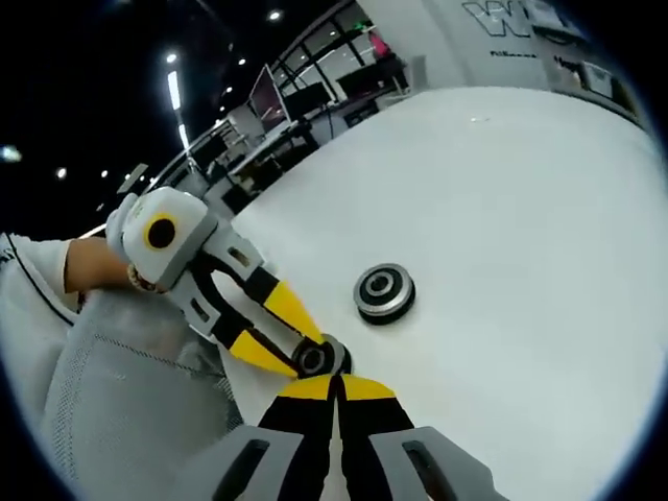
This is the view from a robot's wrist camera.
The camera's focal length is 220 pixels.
In terms of distance to the camera, between the surface at [299, 102] and the surface at [214, 183] the larger belongs to the surface at [214, 183].
The distance from the camera to the surface at [207, 312] exceeds that to the surface at [504, 346] by 43 mm.
The z-distance from the camera to the surface at [495, 304] is 115 mm.
distance from the surface at [473, 114] to the surface at [495, 304] is roughly 470 mm
